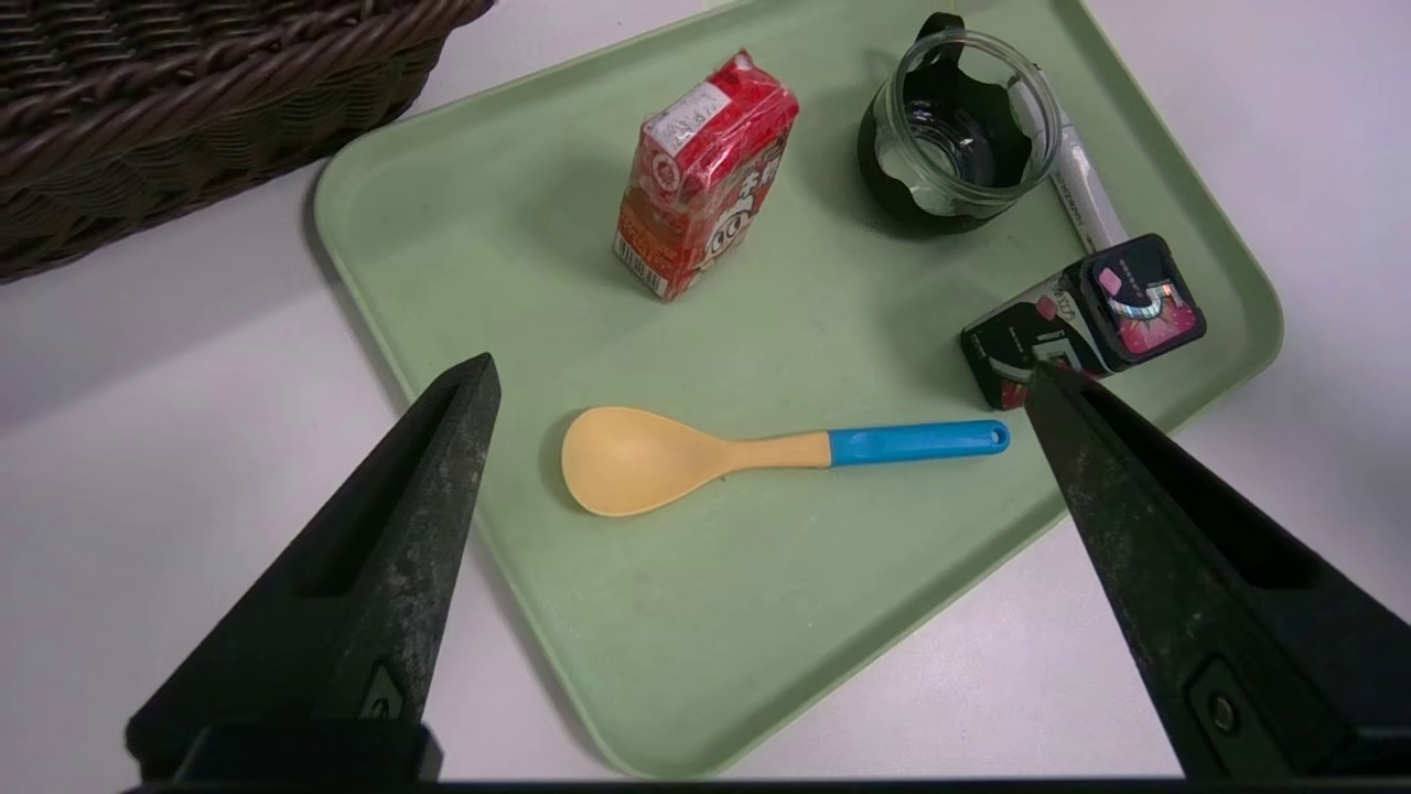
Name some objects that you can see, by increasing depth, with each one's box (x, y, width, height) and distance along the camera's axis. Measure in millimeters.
- brown wicker basket: [0, 0, 494, 282], 173 mm
- red juice box: [613, 50, 185, 251], 208 mm
- green tray: [316, 0, 966, 777], 263 mm
- spoon with blue handle: [561, 407, 449, 110], 265 mm
- glass jar: [858, 14, 202, 220], 326 mm
- white marker: [1009, 82, 120, 171], 333 mm

